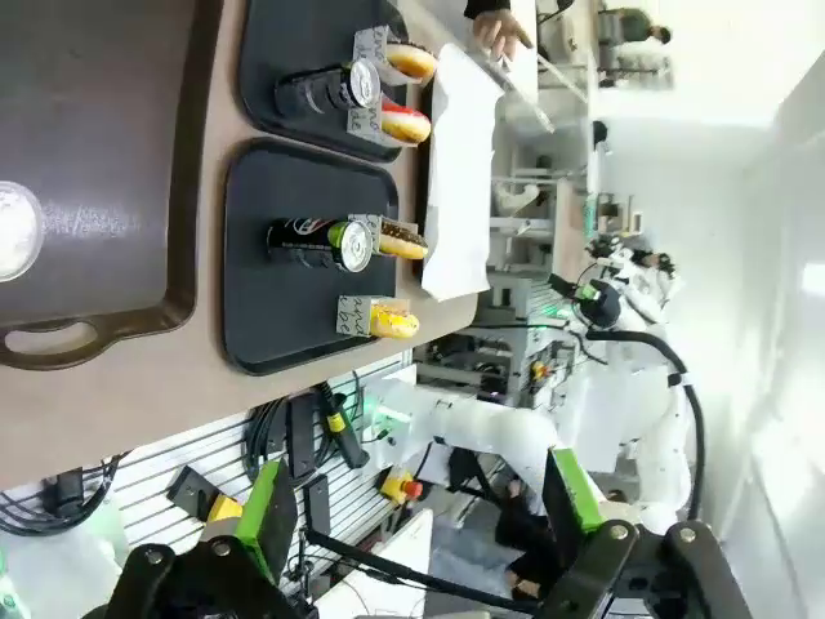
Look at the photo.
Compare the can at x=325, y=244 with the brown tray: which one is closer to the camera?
Looks like the brown tray.
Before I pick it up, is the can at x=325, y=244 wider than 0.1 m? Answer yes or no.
no
